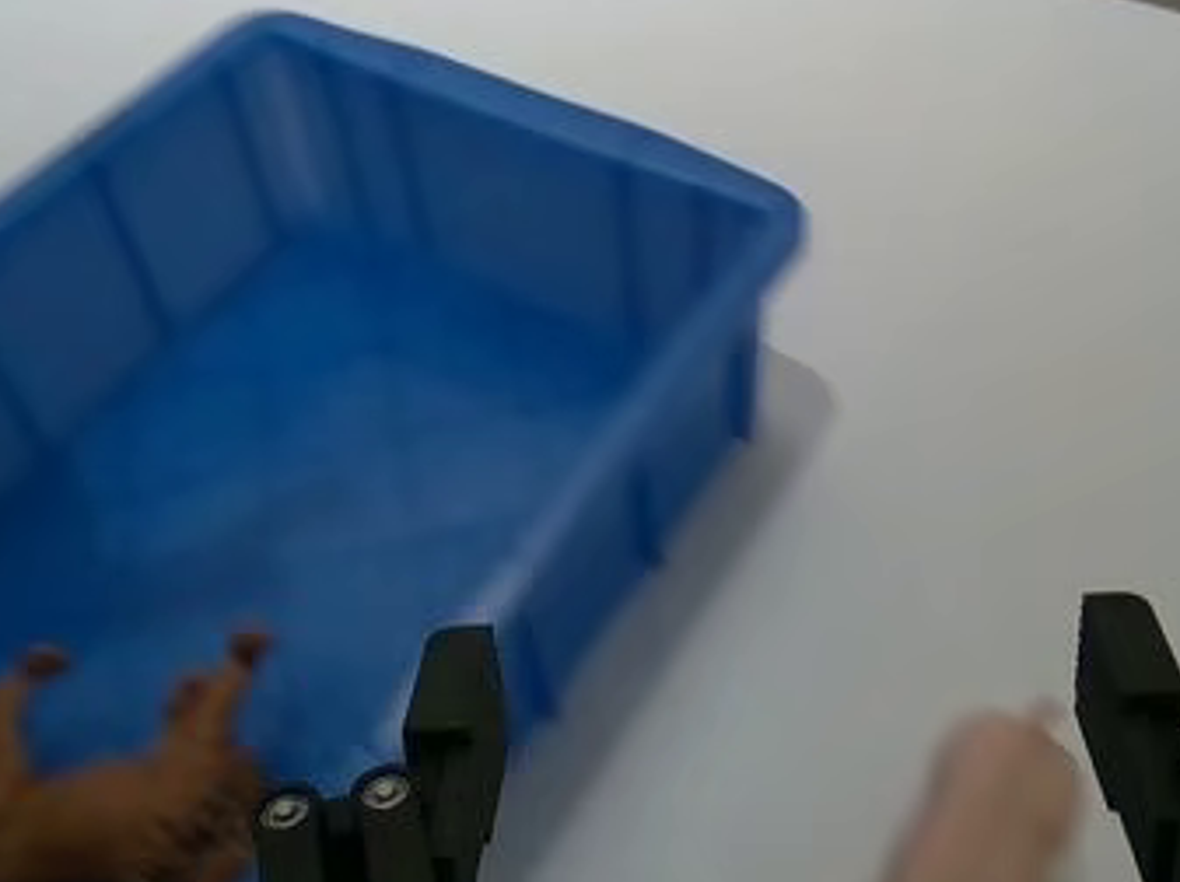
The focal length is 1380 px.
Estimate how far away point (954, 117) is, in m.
0.475
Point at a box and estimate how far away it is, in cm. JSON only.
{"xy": [530, 120], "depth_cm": 36.0}
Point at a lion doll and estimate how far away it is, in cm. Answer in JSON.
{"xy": [92, 803], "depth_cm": 27.1}
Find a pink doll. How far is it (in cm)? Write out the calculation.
Location: (982, 824)
Opposite edges: (921, 806), (1063, 844)
Apparent size = √((1063 - 921)² + (844 - 806)²) = 147 px
True size ≈ 2.8 cm
Distance = focal length · true size / apparent size = 1380 · 2.8 / 147 = 26.3 cm
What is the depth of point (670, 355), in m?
0.304
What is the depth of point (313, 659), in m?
0.326
